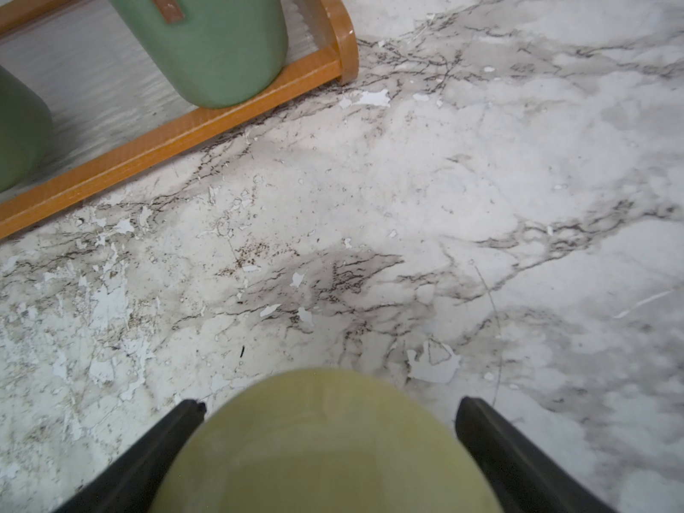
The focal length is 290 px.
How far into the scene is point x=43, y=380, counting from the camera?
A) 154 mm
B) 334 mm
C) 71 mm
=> A
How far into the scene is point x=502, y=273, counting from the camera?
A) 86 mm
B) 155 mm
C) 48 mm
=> B
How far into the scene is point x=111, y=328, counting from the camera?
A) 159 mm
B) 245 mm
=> A
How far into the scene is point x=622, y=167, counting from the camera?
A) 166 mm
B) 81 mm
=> A
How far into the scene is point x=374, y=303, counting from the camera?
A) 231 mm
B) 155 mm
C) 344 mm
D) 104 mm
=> B
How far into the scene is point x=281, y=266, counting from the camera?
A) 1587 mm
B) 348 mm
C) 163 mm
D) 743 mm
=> C
